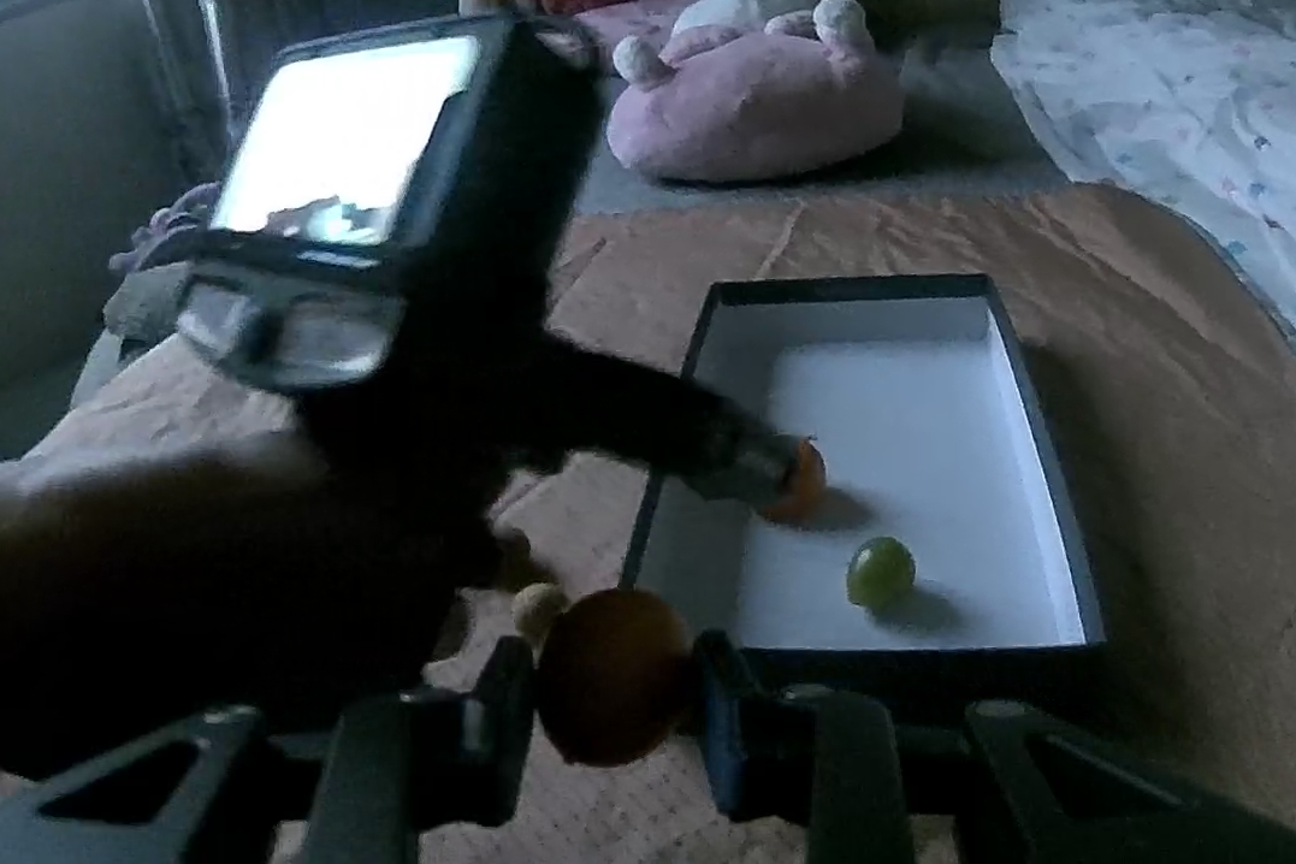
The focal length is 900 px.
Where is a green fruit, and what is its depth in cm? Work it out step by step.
Pixel: (881, 569)
Edges: (851, 604), (908, 547)
Size in pixels = √((908 − 851)² + (604 − 547)²) = 81 px
Real size ≈ 3.1 cm
Distance = focal length × real size / size in pixels = 900 × 3.1 / 81 = 34.4 cm
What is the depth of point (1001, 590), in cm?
34.2
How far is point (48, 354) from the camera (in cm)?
138.8
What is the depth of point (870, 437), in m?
0.448
